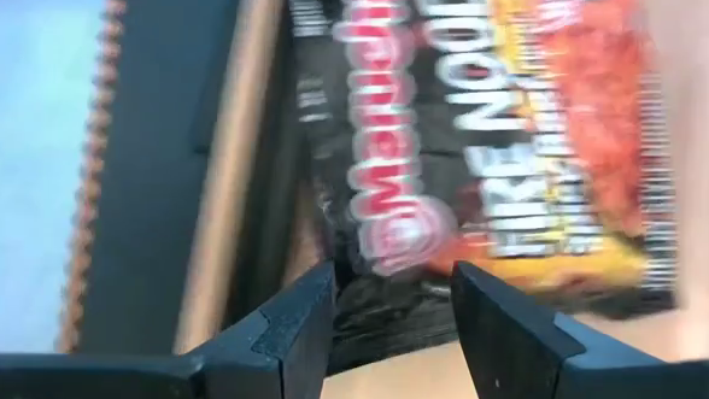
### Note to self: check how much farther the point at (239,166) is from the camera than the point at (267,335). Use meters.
0.087

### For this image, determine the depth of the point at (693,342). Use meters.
0.139

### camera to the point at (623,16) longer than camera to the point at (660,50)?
No.

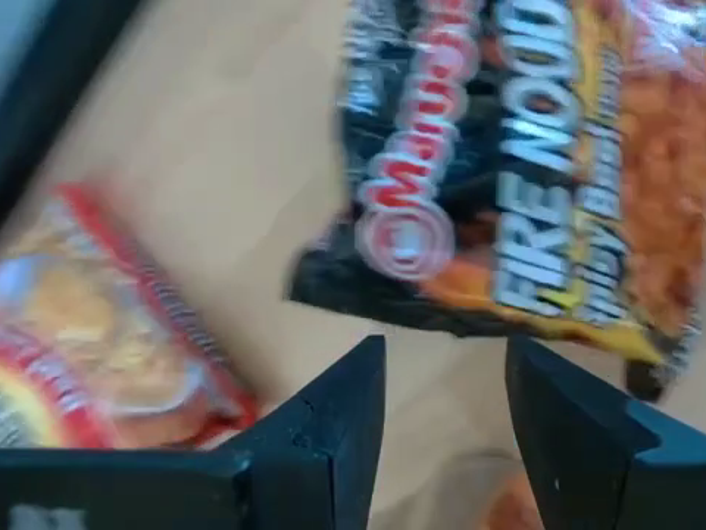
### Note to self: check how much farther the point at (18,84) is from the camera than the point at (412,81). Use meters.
0.087

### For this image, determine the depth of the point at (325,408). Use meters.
0.070

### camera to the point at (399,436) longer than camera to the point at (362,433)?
Yes.

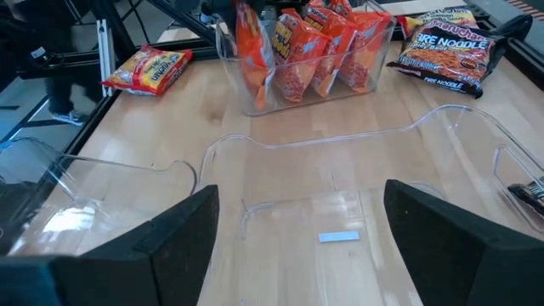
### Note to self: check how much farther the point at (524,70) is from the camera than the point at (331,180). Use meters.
0.088

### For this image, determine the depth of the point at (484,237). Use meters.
0.062

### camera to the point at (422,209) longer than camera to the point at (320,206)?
No.

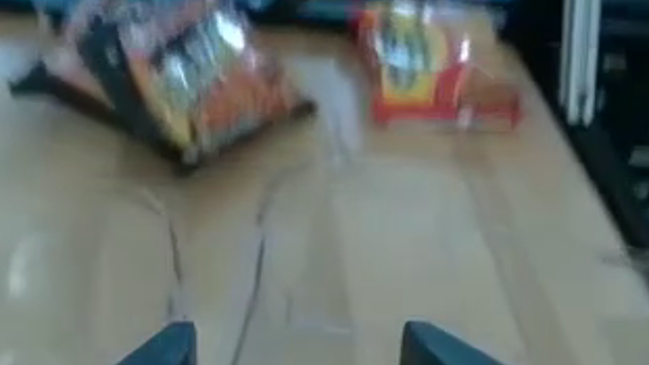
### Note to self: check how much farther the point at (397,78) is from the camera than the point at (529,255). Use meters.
0.081

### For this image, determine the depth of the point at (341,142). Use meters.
0.494

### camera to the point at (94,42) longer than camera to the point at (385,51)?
No.

